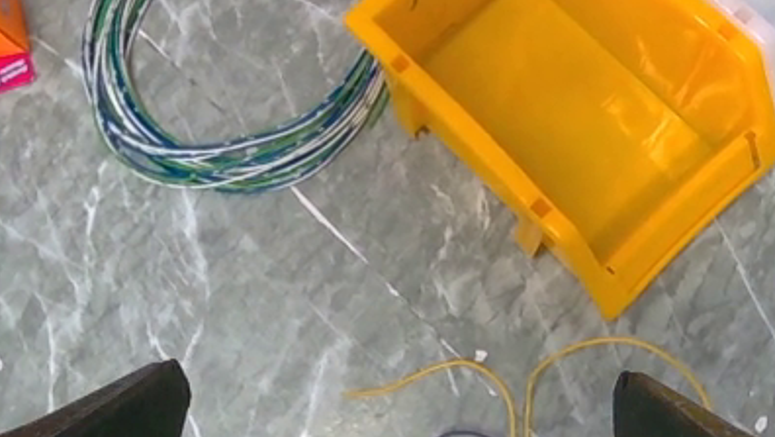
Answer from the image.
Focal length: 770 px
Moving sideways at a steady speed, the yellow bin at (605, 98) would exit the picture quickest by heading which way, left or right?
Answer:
Right.
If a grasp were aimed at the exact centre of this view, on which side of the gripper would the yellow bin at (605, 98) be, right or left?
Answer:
Right.
